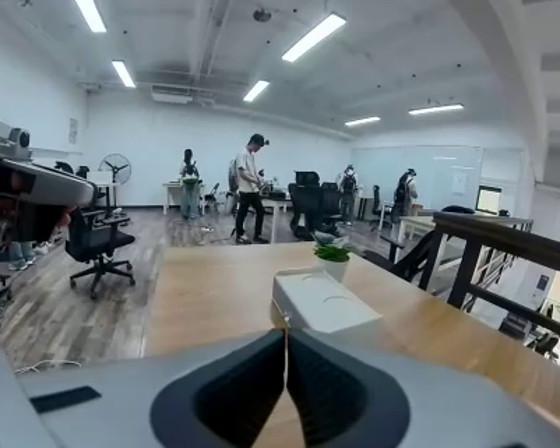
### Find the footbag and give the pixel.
not in the image

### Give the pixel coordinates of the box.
x=324, y=302

